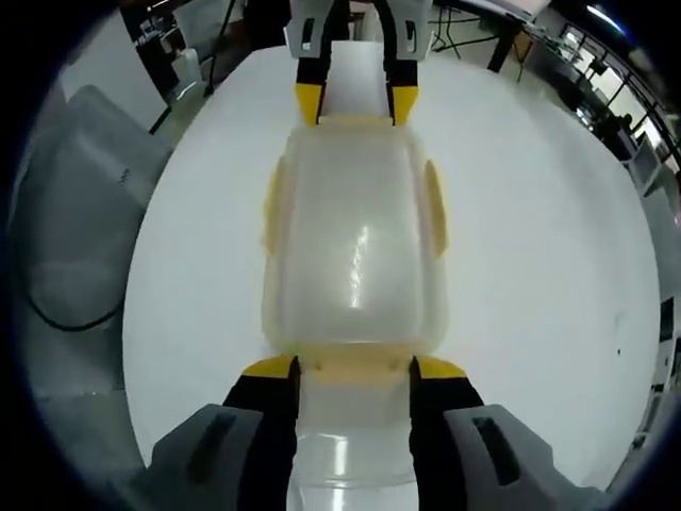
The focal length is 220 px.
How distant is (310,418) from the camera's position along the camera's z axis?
0.11 meters

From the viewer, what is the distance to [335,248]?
0.455ft

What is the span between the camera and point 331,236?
0.14m

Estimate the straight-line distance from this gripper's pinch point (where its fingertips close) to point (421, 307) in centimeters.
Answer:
4.2

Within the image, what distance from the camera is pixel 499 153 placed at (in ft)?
0.57

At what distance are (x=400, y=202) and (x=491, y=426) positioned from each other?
0.14 meters

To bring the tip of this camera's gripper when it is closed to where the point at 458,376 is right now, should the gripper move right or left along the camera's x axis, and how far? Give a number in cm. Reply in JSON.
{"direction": "right", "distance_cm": 3.6}

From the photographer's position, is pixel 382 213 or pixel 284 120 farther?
pixel 284 120

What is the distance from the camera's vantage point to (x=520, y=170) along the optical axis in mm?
168

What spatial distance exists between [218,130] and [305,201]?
14.6 centimetres

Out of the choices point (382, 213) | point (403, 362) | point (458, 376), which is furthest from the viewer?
point (382, 213)

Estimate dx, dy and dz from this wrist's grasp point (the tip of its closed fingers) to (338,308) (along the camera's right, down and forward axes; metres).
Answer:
(-0.017, -0.027, 0.000)

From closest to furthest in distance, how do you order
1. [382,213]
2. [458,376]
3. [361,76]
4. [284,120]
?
[458,376]
[382,213]
[284,120]
[361,76]

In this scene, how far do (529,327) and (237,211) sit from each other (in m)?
0.24

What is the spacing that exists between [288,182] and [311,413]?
15.7 cm

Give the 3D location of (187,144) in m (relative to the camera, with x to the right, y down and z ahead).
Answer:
(-0.176, -0.125, 0.175)

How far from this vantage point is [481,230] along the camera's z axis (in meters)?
0.15

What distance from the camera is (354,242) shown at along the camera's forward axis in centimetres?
14.0

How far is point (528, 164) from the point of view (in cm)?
17.2

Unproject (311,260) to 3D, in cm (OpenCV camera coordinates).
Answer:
(-2.3, 0.1, 13.6)

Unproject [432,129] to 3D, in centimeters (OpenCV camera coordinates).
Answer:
(7.9, -12.1, 17.7)

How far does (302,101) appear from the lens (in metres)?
0.14

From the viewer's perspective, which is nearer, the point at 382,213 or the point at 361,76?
the point at 382,213

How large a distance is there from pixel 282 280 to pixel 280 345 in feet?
0.13

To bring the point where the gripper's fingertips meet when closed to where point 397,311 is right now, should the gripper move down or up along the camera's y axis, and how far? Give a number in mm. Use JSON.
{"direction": "up", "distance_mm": 24}

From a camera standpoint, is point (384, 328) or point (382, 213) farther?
point (382, 213)
